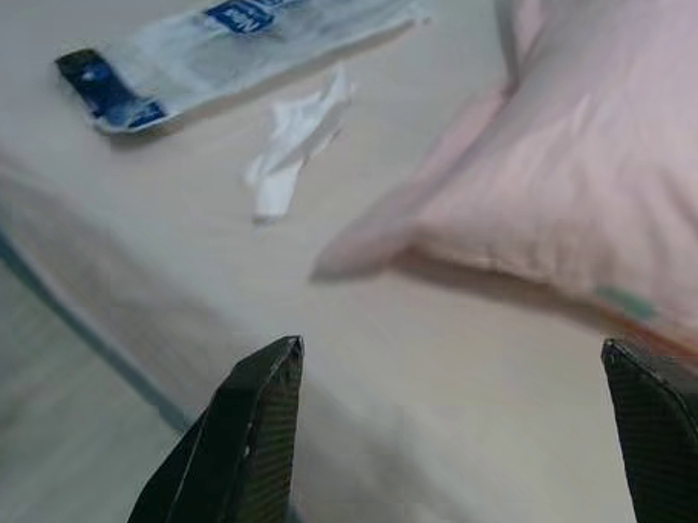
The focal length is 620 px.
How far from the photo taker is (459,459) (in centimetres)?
33.6

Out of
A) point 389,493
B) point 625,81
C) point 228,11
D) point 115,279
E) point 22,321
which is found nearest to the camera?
point 625,81

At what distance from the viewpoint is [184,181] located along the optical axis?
482 mm

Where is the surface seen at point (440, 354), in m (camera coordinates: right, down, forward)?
(0.055, 0.055, 0.370)

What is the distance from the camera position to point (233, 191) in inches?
18.48

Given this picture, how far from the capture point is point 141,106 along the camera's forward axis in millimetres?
509

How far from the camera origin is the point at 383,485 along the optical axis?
35.2 cm

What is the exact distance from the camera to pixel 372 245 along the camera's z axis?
35.5 cm

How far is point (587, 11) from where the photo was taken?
1.210ft

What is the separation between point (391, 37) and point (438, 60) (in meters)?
0.056

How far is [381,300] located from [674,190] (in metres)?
0.183

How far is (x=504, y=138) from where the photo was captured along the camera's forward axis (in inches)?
12.34

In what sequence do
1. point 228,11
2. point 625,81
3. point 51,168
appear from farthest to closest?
point 228,11 > point 51,168 > point 625,81

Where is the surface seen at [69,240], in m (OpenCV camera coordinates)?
(-0.215, -0.016, 0.509)

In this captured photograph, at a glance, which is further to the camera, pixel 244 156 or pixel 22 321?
pixel 22 321

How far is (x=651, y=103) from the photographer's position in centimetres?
29.9

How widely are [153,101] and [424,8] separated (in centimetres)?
27.4

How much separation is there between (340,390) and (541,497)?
0.417 ft

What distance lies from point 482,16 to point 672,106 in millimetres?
348

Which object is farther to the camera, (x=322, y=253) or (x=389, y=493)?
(x=322, y=253)

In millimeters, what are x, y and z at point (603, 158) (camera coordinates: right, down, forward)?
(123, -50, 294)

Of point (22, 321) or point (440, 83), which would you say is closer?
point (440, 83)

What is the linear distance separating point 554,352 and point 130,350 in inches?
13.52
